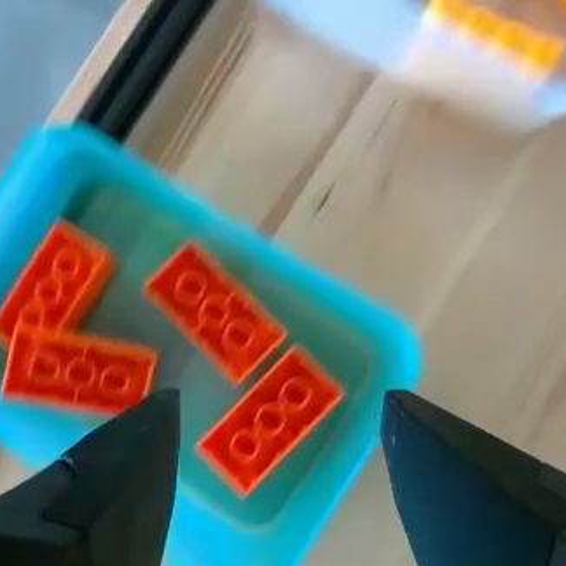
Operator: If you removed whichever of the orange block at (x=67, y=273) or the red-orange block at (x=292, y=399) is further right in the image, which would remain? Format: JSON
Robot: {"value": "the orange block"}
Operator: If you removed whichever of the orange block at (x=67, y=273) or the red-orange block at (x=292, y=399) is further right in the image, which would remain? Format: JSON
Robot: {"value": "the orange block"}
Operator: If y counts upward from the bottom of the image, does min(y of the red-orange block at (x=292, y=399), y of the orange block at (x=67, y=273)) equal the y of the red-orange block at (x=292, y=399)? Format: JSON
Robot: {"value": "yes"}
